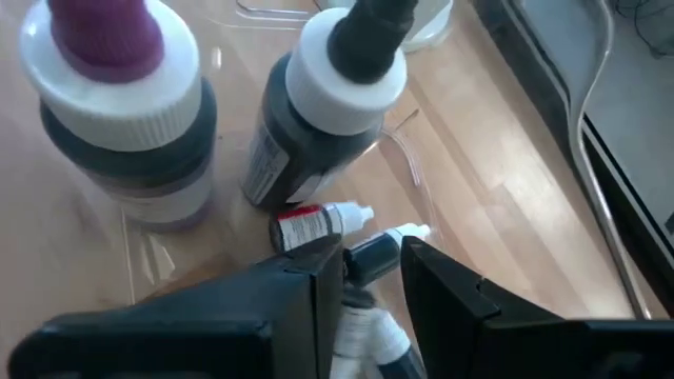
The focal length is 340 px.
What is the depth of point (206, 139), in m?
0.081
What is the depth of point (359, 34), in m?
0.070
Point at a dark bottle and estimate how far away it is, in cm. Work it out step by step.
Location: (381, 253)
Edge pixels: (378, 234), (394, 268)
Apparent span = √((394 − 378)² + (268 − 234)²) = 38 px
Real span ≈ 1.8 cm
Depth = focal length × real span ÷ apparent span = 340 × 1.8 ÷ 38 = 16.1 cm
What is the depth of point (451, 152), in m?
0.214
